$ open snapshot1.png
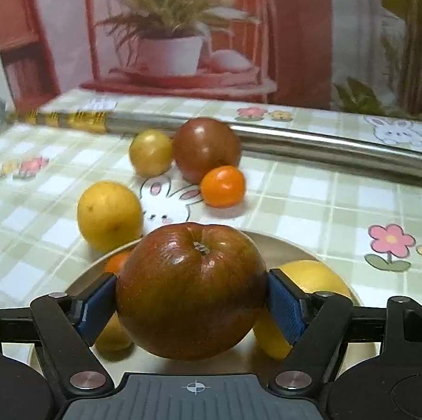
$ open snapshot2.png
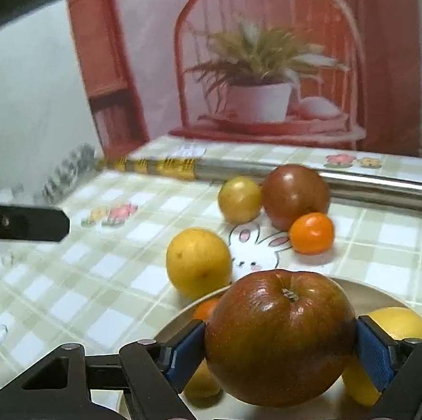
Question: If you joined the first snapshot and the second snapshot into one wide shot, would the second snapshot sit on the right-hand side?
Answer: no

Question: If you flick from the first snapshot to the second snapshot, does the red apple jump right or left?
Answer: right

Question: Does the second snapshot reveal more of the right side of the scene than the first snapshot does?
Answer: no

